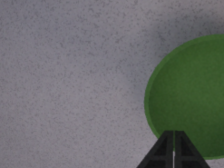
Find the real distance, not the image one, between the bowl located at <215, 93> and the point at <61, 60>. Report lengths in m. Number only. 0.129
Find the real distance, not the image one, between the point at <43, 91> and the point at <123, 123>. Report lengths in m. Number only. 0.083
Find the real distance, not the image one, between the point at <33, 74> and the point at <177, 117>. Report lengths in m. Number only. 0.137
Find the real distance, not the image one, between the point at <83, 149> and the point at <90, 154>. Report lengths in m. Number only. 0.009
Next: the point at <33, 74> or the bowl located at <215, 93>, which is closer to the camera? bowl located at <215, 93>
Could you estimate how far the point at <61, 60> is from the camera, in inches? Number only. 6.8
